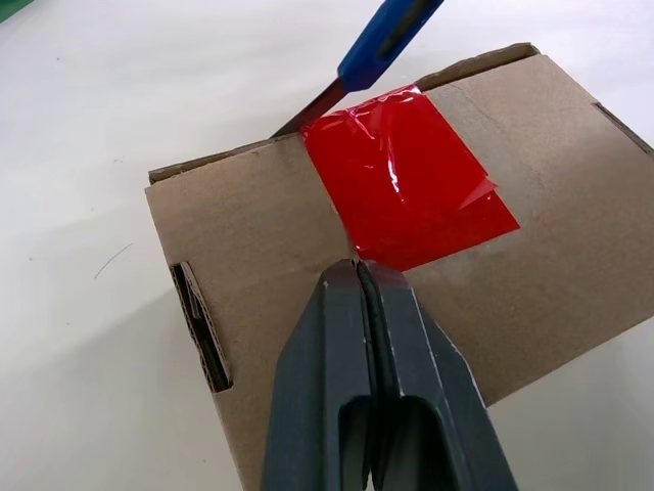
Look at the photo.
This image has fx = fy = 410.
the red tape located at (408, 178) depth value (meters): 0.12
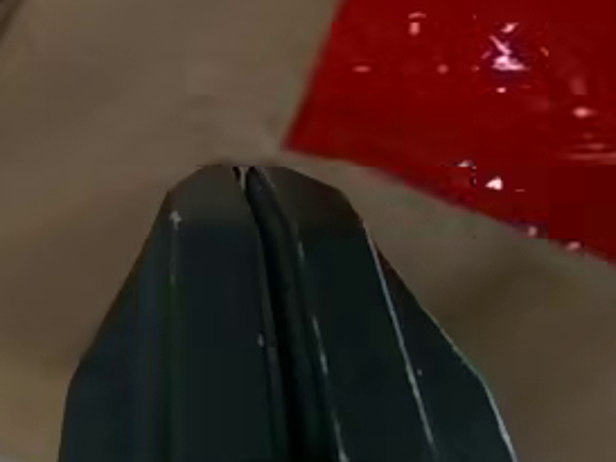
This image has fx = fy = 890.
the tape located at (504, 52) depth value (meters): 0.11
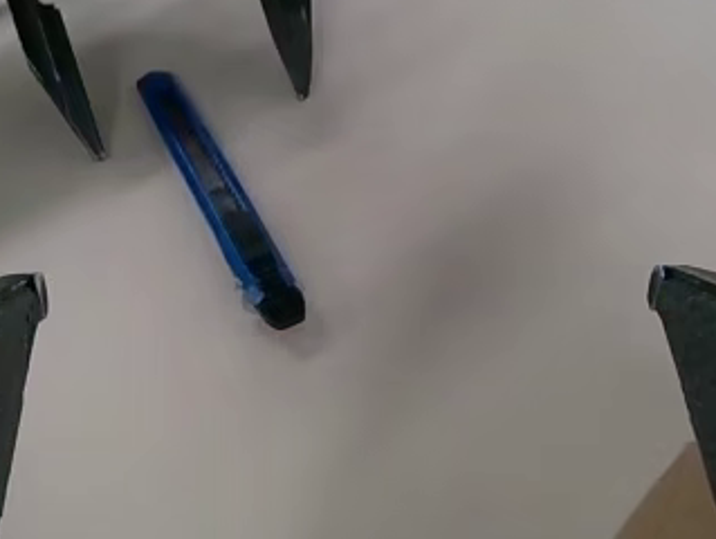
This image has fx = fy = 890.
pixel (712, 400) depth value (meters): 0.09
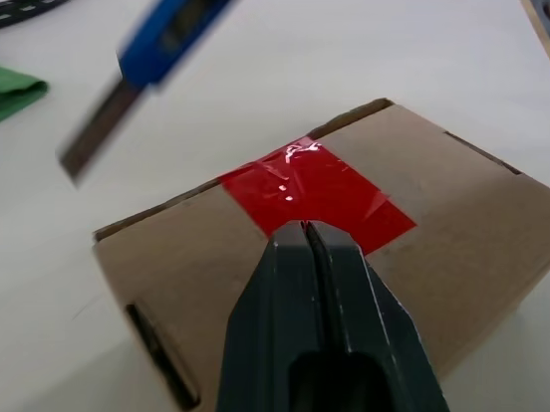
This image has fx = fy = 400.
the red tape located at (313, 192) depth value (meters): 0.13
